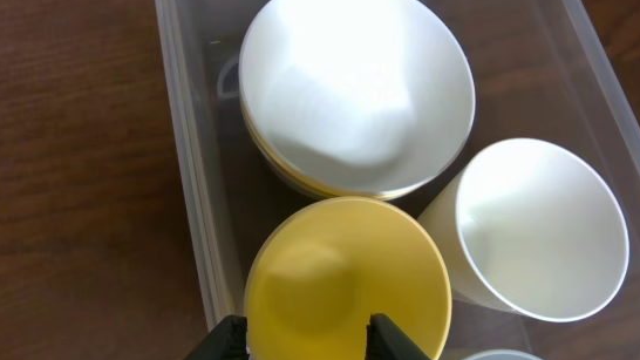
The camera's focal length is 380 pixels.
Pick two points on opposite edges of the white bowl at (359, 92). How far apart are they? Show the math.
True span ~ 11.7 cm
Opposite edges: (240, 93), (472, 93)
Span in pixels = 472 - 240 = 232 px
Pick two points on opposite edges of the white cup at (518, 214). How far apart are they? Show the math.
True span ~ 7.6 cm
Opposite edges: (487, 147), (569, 321)
Span in pixels = sqrt((569 - 487)**2 + (321 - 147)**2) = 192 px
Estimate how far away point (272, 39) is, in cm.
19.4
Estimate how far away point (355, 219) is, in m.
0.15
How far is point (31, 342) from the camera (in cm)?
19.6
